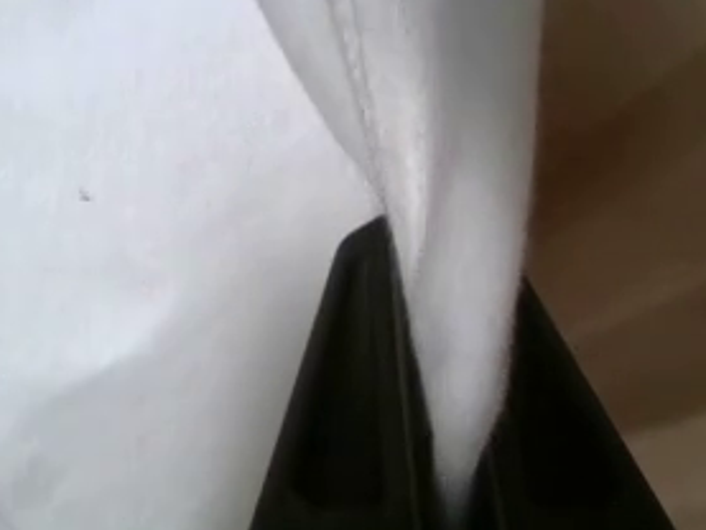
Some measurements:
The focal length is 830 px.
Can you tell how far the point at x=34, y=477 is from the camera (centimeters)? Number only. 19
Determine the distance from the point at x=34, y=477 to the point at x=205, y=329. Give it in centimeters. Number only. 6
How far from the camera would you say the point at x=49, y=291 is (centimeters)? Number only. 19
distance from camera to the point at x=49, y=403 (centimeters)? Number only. 19
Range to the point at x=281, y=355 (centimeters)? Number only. 16
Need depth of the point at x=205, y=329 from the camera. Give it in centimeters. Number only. 17
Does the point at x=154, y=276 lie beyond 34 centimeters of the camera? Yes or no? No
